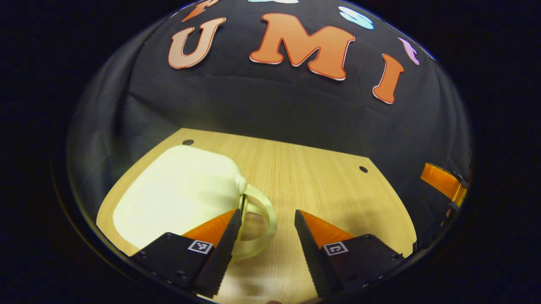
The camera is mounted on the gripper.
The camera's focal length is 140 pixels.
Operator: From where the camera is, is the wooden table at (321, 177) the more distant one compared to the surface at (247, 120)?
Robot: No.
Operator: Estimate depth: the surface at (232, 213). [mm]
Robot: It's about 131 millimetres away.
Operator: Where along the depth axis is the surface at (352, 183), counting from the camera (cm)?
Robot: Its depth is about 49.6 centimetres.
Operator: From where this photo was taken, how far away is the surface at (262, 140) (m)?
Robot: 0.699 metres.
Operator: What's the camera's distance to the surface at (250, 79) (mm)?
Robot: 471 millimetres, roughly.
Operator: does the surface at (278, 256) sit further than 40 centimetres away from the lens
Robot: No.
